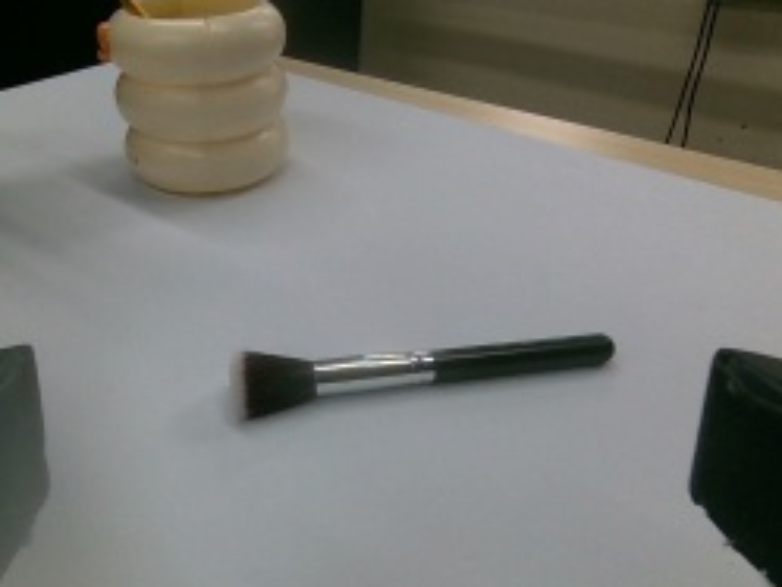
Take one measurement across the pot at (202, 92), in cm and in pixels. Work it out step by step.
Actual size ≈ 9.7 cm
Edge pixels: (114, 97), (283, 88)
Apparent size = sqrt((283 - 114)^2 + (97 - 88)^2) = 169 px
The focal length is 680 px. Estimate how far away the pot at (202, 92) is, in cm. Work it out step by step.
Distance from the camera = focal length * actual size / apparent size = 680 * 9.7 / 169 = 39.0 cm
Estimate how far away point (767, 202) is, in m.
0.375
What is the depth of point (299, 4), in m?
1.316
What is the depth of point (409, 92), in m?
0.623
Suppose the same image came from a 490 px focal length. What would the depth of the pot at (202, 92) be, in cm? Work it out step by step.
Distance from the camera = focal length * actual size / apparent size = 490 * 9.7 / 169 = 28.1 cm
